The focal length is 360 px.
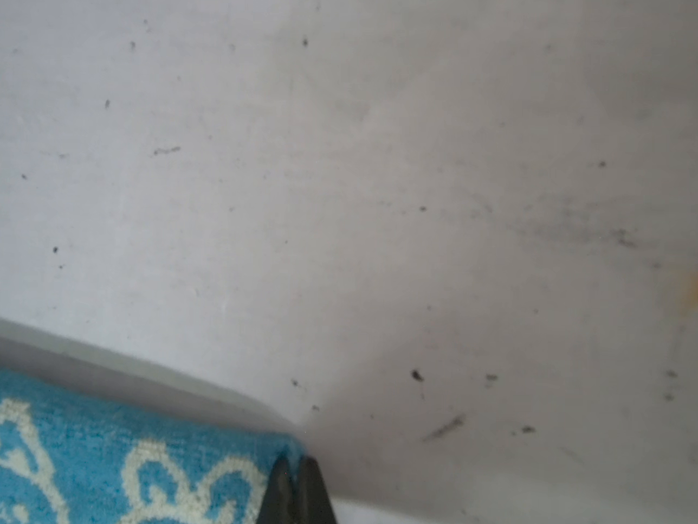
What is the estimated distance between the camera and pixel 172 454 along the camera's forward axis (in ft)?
0.292

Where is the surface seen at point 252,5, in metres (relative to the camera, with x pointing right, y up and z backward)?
(-0.023, 0.055, -0.083)

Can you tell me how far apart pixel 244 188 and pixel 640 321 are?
9.3cm

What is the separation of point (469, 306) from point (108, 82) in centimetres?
10.3

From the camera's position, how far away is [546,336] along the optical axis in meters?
0.090

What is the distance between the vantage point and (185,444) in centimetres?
9.0

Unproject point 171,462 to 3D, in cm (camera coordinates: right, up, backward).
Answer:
(-4.7, -5.0, -8.9)

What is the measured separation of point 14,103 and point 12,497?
105 mm

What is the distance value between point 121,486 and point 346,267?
8.3 centimetres

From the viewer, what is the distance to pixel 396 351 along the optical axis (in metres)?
0.091

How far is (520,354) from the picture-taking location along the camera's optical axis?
9.1 centimetres

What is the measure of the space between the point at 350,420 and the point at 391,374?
1.6cm

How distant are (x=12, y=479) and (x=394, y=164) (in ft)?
0.438

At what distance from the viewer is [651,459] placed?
92 millimetres

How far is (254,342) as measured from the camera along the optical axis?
9.2 centimetres

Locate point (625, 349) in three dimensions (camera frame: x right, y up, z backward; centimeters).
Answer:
(5.9, -1.8, -9.0)

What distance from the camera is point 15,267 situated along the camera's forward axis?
0.301 feet

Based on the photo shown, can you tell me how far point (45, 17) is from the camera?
0.275 feet
